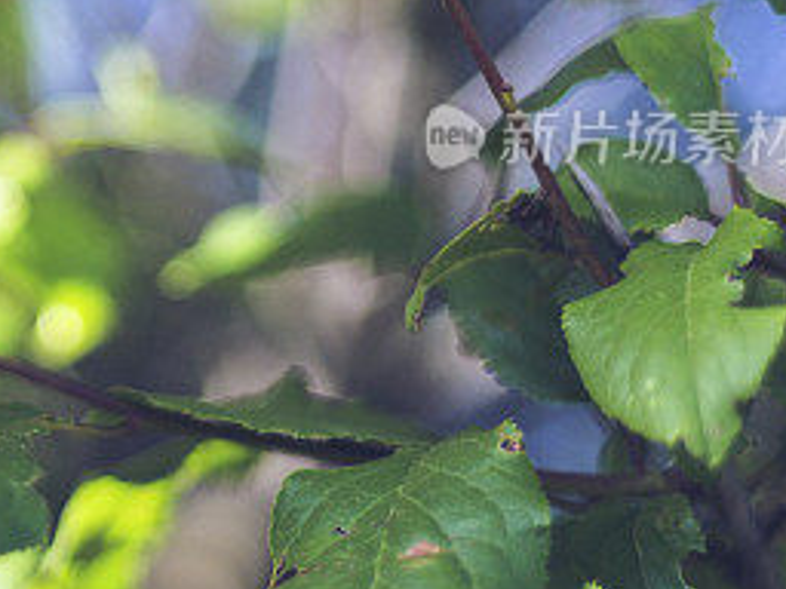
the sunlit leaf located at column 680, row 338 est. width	2.7 cm.
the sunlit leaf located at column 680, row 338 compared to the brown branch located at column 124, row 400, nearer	The sunlit leaf.
